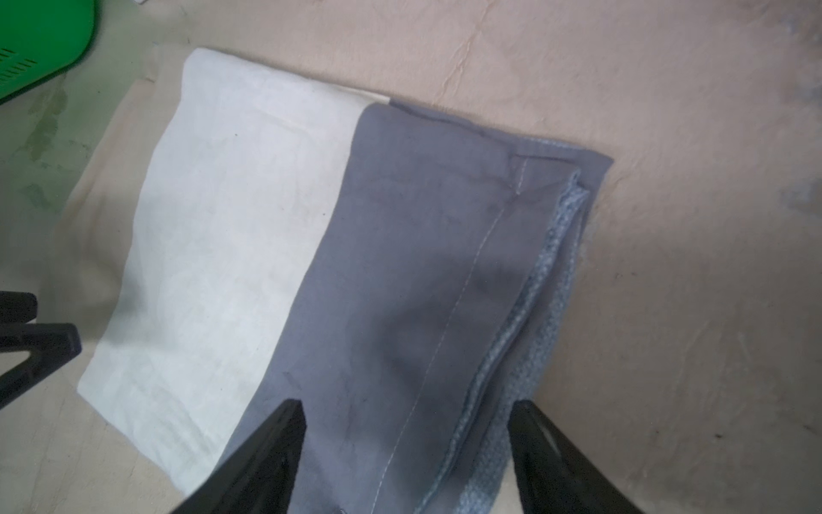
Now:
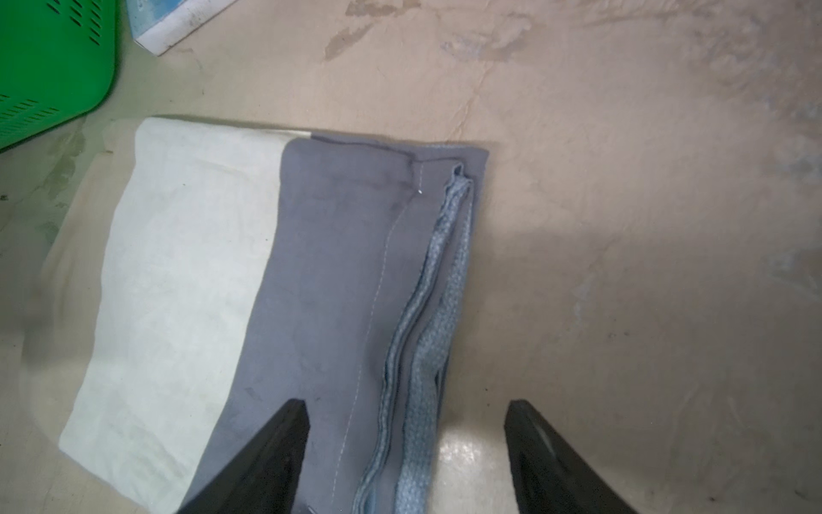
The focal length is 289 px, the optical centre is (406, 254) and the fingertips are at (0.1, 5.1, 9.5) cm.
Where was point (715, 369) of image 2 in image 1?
[725, 306]
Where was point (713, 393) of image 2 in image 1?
[722, 330]
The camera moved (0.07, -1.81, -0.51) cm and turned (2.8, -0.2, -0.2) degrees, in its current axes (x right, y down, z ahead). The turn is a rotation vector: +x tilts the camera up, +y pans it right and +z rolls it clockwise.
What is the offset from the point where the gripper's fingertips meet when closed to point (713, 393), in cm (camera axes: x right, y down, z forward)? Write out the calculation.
Match in image 1: (722, 330)
Lens distortion: small, but non-square pixels can throw off triangulation
Depth ≈ 11.4 cm
Right of the camera ≈ 12.2 cm
Down from the camera ≈ 5.1 cm
Offset = (right, down, depth) - fingertips = (12.2, 5.1, 11.4) - (0.1, 5.1, 9.5) = (12.1, 0.0, 1.9) cm
Would closing now pinch that exact spot? no
